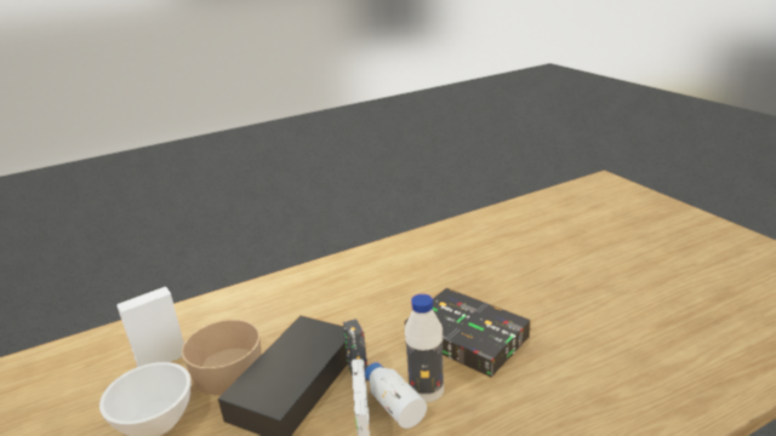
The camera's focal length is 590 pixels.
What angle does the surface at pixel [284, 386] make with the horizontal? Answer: 0 degrees.
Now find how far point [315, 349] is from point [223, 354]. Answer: 18.0 cm.
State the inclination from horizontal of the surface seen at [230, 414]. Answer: 90 degrees.
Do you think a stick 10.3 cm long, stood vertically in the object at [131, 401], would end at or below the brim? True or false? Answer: False.
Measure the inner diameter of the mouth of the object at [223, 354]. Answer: 11.5 cm.
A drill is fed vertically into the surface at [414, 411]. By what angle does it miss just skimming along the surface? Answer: 0 degrees.
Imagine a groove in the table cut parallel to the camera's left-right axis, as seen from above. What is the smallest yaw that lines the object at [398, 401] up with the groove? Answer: 58 degrees.
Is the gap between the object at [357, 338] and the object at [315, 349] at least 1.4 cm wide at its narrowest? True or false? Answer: False.
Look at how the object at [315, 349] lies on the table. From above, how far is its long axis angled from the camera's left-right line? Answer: 64 degrees.
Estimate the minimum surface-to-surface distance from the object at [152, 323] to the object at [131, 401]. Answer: 5.9 cm.
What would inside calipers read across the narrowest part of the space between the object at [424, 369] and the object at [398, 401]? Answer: 0.6 cm.
